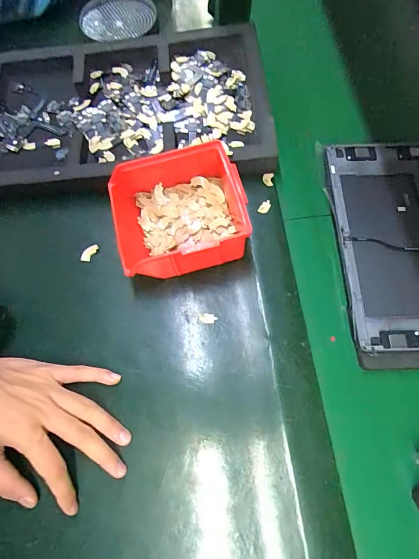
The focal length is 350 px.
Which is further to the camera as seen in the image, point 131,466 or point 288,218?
point 288,218

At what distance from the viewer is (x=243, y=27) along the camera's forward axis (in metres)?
0.45

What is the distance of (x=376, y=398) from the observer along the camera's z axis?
352 mm

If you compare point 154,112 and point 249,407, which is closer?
point 249,407

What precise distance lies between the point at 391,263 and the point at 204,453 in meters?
0.28

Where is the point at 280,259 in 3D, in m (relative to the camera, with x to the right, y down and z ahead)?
(0.083, -0.023, 0.402)

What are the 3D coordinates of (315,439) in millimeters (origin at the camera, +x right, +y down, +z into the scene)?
(98, 149, 322)

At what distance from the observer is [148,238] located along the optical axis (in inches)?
15.63

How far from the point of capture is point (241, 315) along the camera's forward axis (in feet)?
1.22

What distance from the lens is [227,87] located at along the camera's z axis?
1.497ft

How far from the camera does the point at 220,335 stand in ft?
1.20

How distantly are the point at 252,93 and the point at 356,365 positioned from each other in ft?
1.21

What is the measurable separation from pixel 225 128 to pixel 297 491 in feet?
1.34

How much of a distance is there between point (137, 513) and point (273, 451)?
0.14 m

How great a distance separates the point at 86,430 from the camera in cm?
31.9

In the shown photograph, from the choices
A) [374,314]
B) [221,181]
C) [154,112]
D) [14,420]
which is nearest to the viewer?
[14,420]

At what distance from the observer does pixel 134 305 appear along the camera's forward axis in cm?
38.5

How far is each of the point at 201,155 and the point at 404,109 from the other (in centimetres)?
46.8

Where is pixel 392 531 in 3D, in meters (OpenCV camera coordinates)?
(0.173, 0.238, 0.326)

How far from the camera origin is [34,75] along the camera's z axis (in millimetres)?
476

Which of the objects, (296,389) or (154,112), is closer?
(296,389)

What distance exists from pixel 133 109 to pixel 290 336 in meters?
0.35

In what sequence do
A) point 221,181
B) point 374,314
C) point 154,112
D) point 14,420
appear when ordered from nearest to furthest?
1. point 14,420
2. point 374,314
3. point 221,181
4. point 154,112
